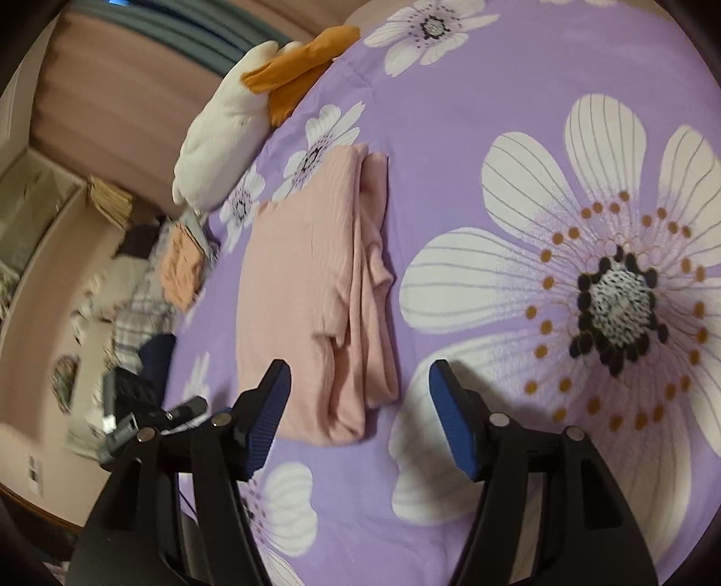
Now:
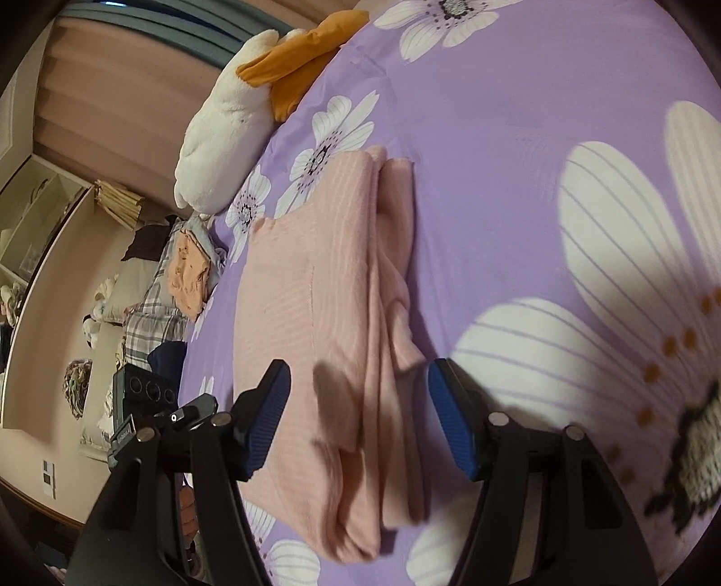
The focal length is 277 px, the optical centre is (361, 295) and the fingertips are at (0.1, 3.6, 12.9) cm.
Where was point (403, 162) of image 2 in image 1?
[381, 156]
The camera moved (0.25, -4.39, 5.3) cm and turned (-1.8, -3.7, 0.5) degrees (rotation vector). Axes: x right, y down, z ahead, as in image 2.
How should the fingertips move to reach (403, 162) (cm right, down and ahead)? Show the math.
In image 1: (381, 156)
Lens distortion: too large to triangulate
Depth ≈ 17.5 cm
Right of the camera ≈ 2.9 cm
Down from the camera ≈ -9.2 cm
From the fingertips = (right, down, depth) - fingertips = (2.9, -9.2, 17.5) - (0.1, 3.6, 12.9) = (2.8, -12.8, 4.6) cm
Is that point where the fingertips would close? no
